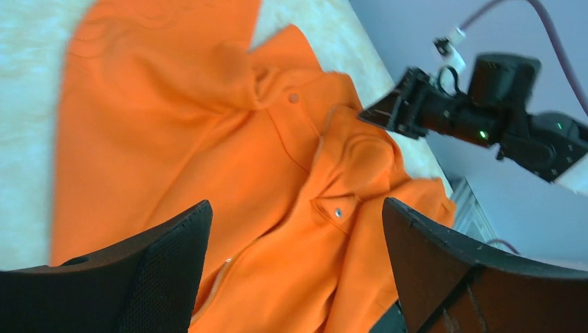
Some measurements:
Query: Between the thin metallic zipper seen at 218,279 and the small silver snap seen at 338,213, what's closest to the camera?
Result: thin metallic zipper
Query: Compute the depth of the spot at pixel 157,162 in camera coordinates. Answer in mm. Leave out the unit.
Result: 362
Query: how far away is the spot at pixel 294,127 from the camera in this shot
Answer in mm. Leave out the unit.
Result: 501
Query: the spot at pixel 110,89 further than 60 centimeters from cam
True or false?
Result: False.
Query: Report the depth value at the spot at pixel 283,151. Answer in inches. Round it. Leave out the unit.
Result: 19
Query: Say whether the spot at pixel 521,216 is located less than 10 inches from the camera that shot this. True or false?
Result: False.
